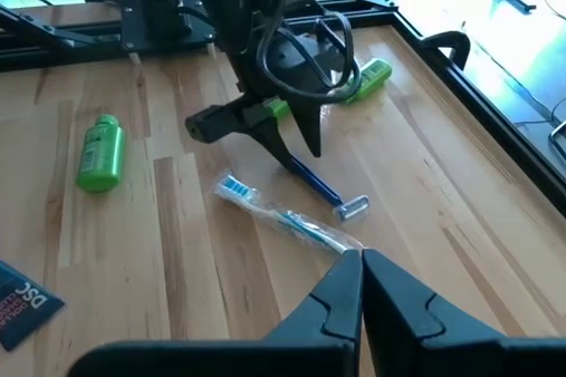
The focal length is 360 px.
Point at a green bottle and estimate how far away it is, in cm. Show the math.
Pixel: (104, 145)
Endpoints: (83, 150), (121, 158)
Span in pixels = √((121 − 83)² + (158 − 150)²) = 39 px
Real span ≈ 3.8 cm
Depth = focal length × real span / span in pixels = 360 × 3.8 / 39 = 35.1 cm
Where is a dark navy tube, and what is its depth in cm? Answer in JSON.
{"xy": [15, 306], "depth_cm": 28.4}
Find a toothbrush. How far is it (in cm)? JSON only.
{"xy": [230, 189], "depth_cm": 36.9}
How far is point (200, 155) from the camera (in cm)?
41.1
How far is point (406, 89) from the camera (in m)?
0.517
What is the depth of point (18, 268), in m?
0.314
